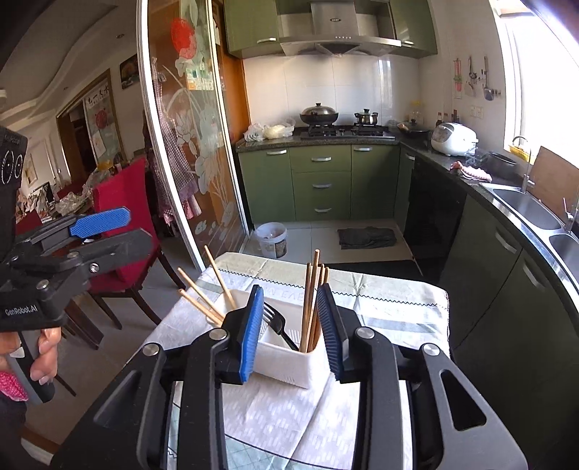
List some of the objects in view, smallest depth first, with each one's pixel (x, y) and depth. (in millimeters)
black fork: [274, 319], 275 mm
red chair: [126, 189], 862 mm
white rice cooker: [449, 139], 976 mm
dark floor mat: [407, 269], 1388 mm
black wok with lid: [319, 114], 1522 mm
white plastic bucket: [271, 237], 1756 mm

